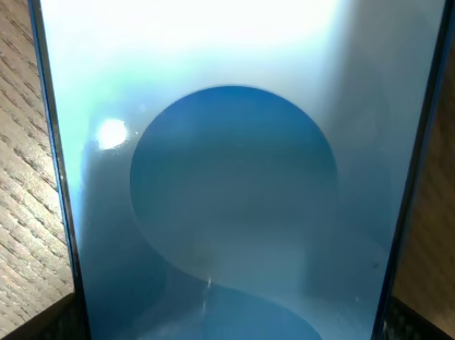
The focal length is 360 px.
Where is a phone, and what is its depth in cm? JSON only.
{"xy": [240, 101], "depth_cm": 7.0}
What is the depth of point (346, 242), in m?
0.080
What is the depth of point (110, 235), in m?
0.081
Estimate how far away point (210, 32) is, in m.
0.066
